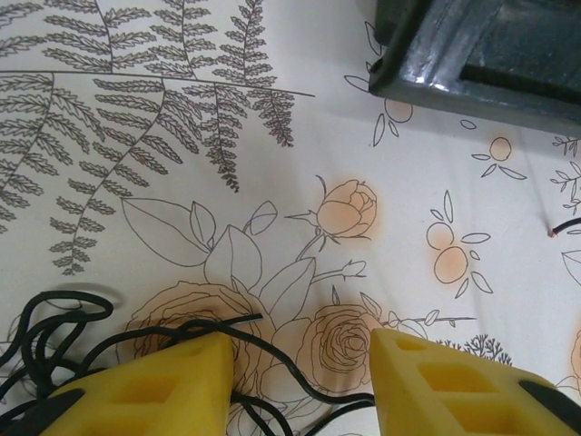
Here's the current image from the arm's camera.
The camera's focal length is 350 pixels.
What left/right and up/down correction puts the black bin located at 481,54 dead ahead of the jaws (mm)? Digits only. Count right and down as positive.
Answer:
[36, -71]
Would a 21 mm advance of the TCP along its approach vector fall short of the black bin located at 481,54? Yes or no?
Answer:
no
